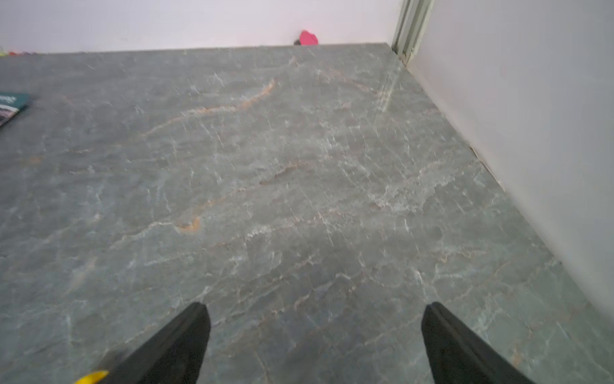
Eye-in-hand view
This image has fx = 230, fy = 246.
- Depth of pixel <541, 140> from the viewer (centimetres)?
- ~22.2 cm.
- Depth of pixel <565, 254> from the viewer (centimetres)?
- ~20.2 cm.
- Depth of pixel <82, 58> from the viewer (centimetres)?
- ~34.0 cm.
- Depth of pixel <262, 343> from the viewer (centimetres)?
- ~15.5 cm.
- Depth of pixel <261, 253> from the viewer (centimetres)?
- ~18.9 cm.
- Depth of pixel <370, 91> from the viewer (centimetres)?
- ~32.5 cm.
